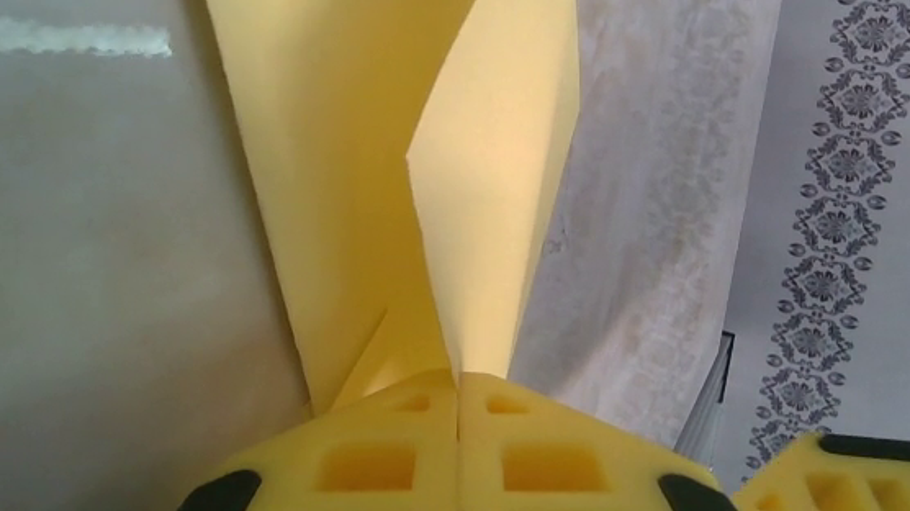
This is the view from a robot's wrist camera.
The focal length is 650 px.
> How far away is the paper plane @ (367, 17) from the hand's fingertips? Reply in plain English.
I'd put it at 56 millimeters.
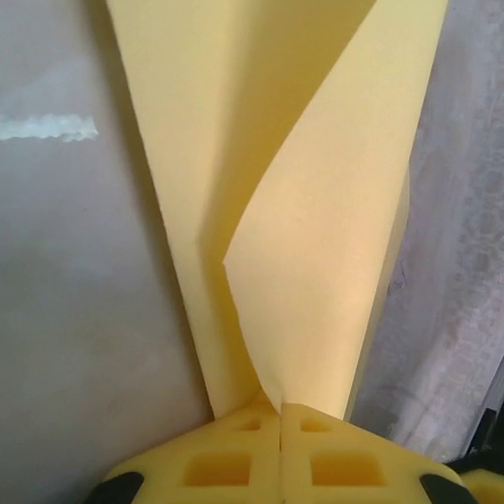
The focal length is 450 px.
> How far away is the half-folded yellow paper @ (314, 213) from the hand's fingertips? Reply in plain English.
I'd put it at 44 millimeters.
